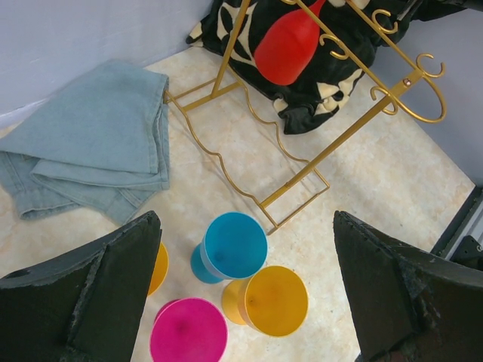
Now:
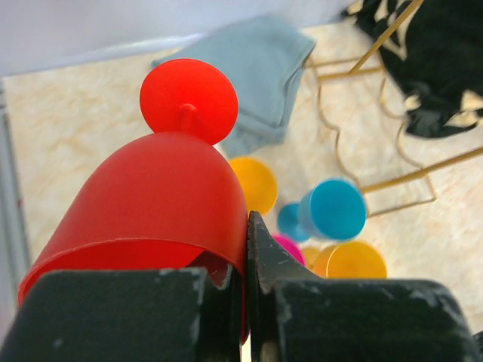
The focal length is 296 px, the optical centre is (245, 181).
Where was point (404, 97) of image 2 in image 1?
[271, 102]
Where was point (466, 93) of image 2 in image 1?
[319, 84]
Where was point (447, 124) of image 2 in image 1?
[316, 113]
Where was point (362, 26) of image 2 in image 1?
[210, 47]
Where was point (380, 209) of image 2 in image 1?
[287, 213]
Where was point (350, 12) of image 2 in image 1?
[194, 37]
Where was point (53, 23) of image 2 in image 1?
out of view
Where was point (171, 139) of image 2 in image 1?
moved
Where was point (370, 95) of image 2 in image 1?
[241, 109]
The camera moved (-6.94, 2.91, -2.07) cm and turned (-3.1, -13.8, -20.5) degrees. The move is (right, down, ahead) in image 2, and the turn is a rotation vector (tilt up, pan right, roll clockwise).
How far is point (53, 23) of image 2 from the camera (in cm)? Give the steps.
Same point in image 1: out of view, so can't triangulate
Estimated depth ≈ 47.6 cm
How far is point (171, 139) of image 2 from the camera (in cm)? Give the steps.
Same point in image 1: it moved, so can't triangulate
Estimated depth ≈ 12.8 cm
